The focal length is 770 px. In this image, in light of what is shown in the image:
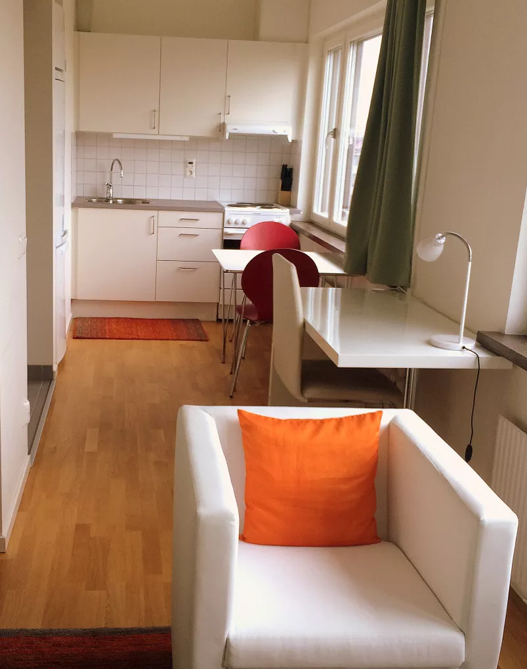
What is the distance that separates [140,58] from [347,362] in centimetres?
414

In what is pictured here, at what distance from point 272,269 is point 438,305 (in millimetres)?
921

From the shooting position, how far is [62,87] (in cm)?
459

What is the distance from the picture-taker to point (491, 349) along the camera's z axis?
2.69 meters

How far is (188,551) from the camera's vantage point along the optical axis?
172 cm

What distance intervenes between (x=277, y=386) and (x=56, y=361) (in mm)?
1522

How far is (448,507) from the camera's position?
180 centimetres

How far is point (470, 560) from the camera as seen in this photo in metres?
1.69

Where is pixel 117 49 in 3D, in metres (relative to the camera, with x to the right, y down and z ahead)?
(-1.11, -2.16, 5.83)

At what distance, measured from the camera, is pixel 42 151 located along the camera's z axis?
4.17 meters

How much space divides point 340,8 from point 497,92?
8.87ft

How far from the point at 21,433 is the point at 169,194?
374 centimetres

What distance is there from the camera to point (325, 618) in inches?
67.3

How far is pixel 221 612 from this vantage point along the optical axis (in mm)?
1644

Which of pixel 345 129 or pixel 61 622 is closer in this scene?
pixel 61 622

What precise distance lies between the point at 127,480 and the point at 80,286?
2.97 meters

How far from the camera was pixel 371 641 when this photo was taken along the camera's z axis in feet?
5.47

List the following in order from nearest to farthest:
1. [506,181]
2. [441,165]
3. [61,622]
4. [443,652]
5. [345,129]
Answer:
1. [443,652]
2. [61,622]
3. [506,181]
4. [441,165]
5. [345,129]

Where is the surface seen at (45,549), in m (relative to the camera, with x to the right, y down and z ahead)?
(-0.76, 0.75, 2.70)

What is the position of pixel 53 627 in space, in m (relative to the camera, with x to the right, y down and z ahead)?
(-0.62, 0.86, 2.27)

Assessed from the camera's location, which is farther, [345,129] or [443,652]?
[345,129]

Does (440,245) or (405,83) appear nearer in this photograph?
(440,245)

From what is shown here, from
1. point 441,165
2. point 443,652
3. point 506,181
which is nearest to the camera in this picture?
point 443,652
